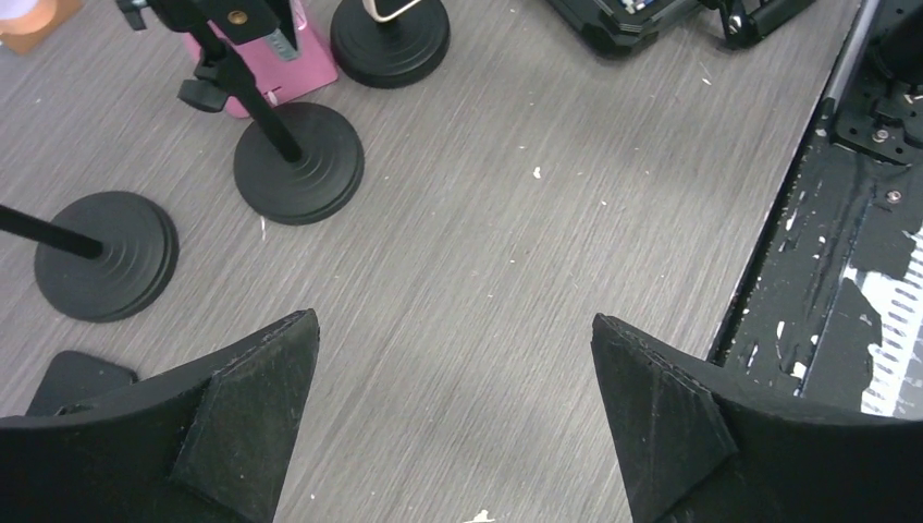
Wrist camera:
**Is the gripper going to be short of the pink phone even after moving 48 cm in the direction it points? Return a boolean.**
False

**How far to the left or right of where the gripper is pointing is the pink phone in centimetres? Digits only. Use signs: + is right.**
-12.8

